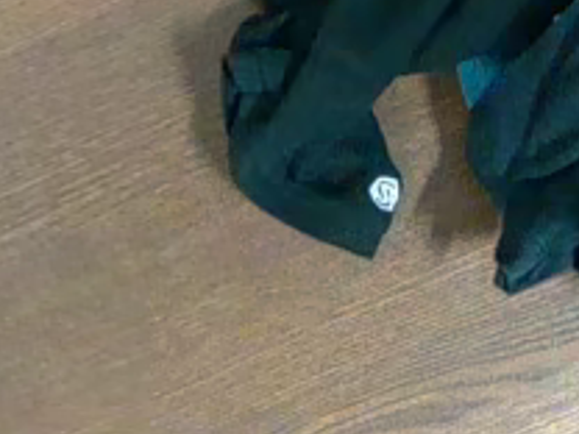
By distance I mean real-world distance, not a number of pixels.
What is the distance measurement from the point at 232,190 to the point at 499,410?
0.177m

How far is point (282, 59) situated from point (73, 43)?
132 mm

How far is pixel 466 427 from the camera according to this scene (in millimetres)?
454

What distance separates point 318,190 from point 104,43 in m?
0.146

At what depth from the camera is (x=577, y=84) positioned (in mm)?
392

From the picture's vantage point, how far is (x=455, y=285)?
0.463 meters

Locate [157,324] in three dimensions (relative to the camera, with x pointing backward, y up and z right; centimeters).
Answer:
(-47.3, -5.5, -6.8)

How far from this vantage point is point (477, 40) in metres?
0.431

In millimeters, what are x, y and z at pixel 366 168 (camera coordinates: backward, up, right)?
(-456, 25, 39)

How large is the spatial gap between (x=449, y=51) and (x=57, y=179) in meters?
0.217

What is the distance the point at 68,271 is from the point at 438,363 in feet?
0.651

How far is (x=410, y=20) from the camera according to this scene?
0.423m

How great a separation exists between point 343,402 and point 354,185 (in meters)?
0.110

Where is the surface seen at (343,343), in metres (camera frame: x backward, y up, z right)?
(-0.464, -0.065, 0.028)

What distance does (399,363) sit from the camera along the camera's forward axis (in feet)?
1.512

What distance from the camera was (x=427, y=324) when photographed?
462mm

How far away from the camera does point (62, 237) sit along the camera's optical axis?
1.585 feet

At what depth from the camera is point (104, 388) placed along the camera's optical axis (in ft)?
1.547
